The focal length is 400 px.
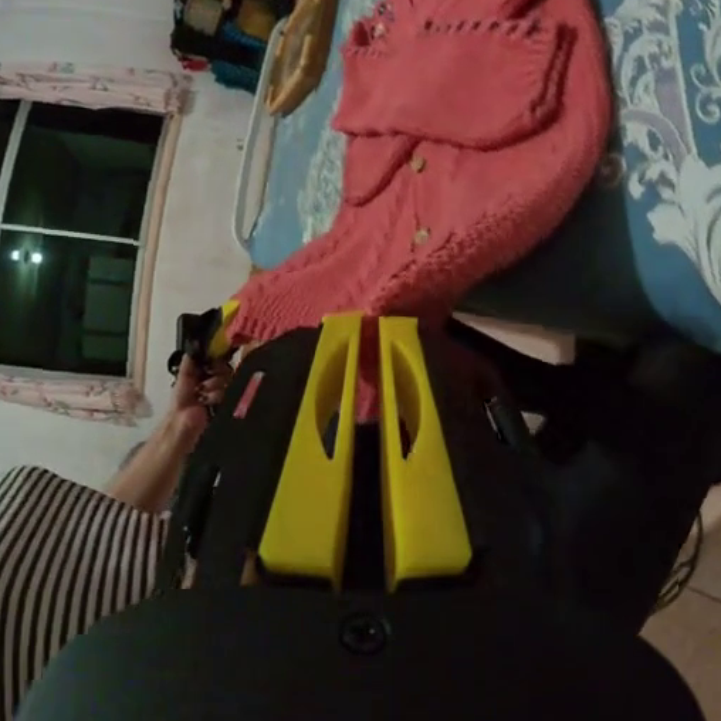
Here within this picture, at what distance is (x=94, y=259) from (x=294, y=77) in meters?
5.02

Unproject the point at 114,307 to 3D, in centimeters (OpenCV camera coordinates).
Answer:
(-366.1, -73.7, 523.8)

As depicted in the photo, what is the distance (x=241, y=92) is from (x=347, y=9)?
181.42 inches

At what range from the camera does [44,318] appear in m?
4.83

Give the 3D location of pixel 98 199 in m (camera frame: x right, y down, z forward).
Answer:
(-3.816, -2.256, 4.751)

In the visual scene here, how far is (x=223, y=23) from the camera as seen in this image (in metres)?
3.51

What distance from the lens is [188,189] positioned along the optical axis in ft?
16.08

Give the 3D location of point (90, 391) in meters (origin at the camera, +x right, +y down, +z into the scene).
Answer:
(-3.794, 0.479, 4.870)

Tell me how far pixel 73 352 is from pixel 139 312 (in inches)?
54.31

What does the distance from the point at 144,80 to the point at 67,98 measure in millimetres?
1134

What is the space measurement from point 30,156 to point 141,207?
196.6cm

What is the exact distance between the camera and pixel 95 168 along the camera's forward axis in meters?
4.60

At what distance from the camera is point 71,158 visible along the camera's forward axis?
4.40 metres

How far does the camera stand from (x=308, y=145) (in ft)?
4.86

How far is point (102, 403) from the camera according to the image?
4959 mm

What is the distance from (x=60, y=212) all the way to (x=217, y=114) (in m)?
2.71

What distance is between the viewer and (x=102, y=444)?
5131 mm

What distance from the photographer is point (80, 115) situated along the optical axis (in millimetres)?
4243
